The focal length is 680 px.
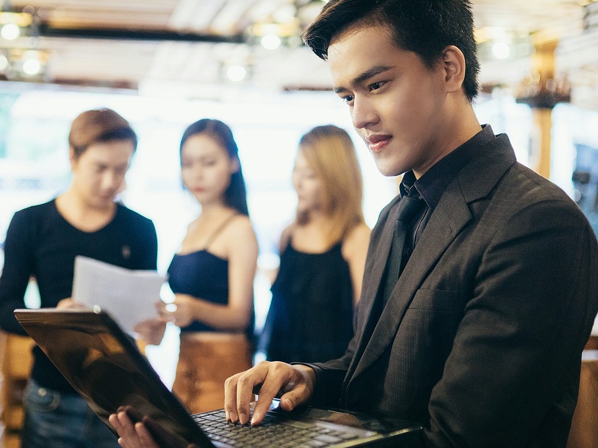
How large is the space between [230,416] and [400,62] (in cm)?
61

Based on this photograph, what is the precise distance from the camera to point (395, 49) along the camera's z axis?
1076 millimetres

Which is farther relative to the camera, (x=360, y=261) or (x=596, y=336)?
(x=596, y=336)

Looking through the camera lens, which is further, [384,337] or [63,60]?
[63,60]

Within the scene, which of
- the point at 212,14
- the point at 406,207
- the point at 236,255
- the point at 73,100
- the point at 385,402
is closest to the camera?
the point at 385,402

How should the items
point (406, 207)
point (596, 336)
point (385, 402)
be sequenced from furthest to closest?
point (596, 336), point (406, 207), point (385, 402)

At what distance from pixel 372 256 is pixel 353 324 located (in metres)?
1.06

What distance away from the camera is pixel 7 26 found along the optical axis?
499 cm

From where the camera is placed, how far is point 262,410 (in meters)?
1.05

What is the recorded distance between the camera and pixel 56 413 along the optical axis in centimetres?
205

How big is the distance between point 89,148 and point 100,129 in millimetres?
75

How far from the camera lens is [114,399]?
990 millimetres

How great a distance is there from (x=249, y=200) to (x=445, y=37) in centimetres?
143

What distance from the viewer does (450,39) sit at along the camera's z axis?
112cm

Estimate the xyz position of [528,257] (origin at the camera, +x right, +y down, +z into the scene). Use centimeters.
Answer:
(30, 4, 91)

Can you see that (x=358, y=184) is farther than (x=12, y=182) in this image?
No

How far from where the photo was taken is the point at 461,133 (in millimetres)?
1146

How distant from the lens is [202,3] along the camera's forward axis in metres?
5.61

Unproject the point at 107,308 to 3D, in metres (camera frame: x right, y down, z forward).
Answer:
(-0.60, 0.26, 2.10)

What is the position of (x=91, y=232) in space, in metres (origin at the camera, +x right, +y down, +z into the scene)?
(-0.69, 0.03, 2.23)

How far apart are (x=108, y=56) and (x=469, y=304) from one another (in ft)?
24.5

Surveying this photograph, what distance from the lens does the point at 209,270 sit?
2.24 meters

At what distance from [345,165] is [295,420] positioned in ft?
5.19
